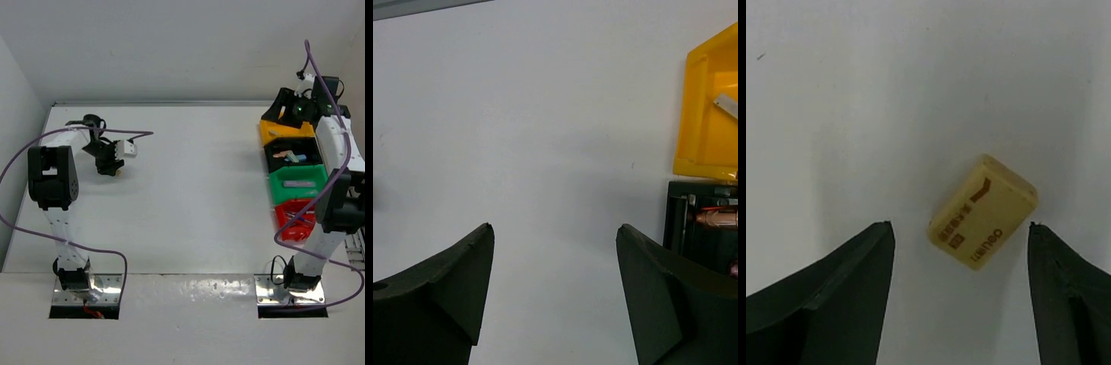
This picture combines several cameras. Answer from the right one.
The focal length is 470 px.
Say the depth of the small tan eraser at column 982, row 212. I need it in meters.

approximately 0.145 m

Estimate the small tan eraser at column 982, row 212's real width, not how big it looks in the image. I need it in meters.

approximately 0.023 m

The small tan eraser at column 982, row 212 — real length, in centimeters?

approximately 3.4 cm

